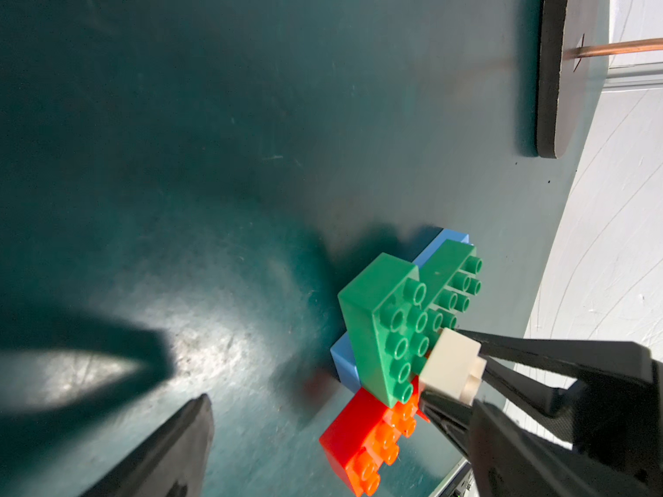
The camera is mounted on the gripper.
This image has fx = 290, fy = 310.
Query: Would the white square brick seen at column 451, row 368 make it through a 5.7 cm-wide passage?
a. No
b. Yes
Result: b. Yes
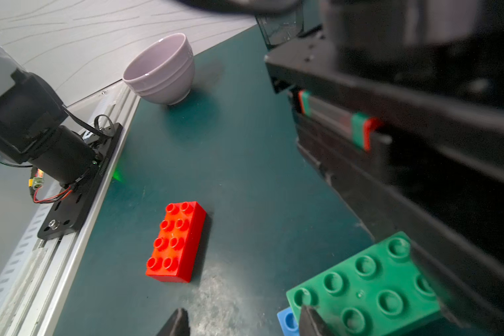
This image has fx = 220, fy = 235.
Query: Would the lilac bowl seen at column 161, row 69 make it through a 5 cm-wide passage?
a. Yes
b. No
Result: b. No
